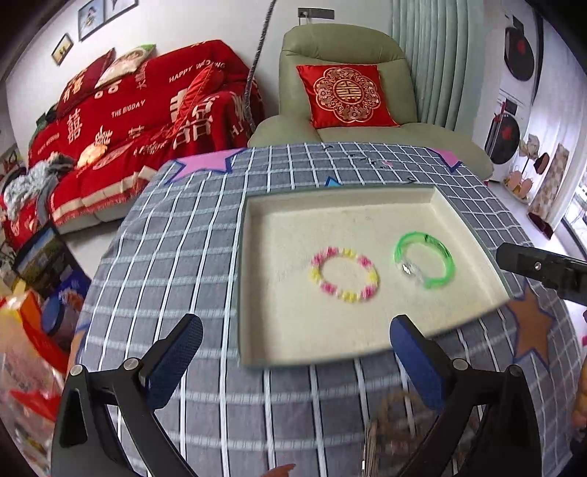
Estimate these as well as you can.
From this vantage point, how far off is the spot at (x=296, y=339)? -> 19.1 cm
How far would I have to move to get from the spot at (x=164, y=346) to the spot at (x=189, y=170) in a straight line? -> 44.9 cm
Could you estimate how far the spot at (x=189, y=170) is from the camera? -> 42.8 cm
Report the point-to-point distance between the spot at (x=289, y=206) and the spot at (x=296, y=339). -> 17.7 cm
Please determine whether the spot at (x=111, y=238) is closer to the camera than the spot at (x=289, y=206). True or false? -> false
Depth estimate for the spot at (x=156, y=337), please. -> 19.1 cm
